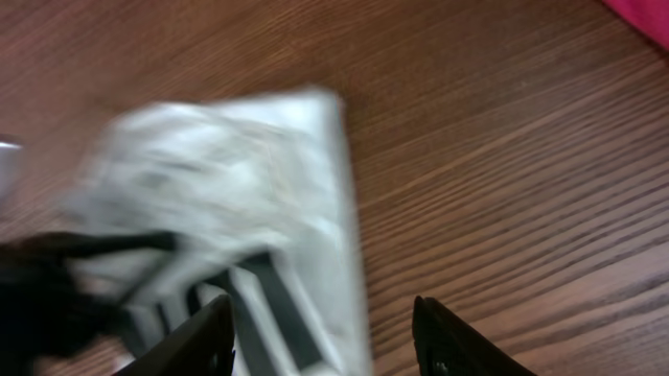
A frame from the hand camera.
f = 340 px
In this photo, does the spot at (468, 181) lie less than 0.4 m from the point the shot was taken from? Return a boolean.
True
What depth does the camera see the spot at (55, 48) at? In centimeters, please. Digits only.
28.4
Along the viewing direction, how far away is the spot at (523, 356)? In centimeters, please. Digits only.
22.8
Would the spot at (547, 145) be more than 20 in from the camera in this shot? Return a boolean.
False
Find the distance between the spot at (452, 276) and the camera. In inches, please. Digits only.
9.2
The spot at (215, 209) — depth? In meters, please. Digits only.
0.254
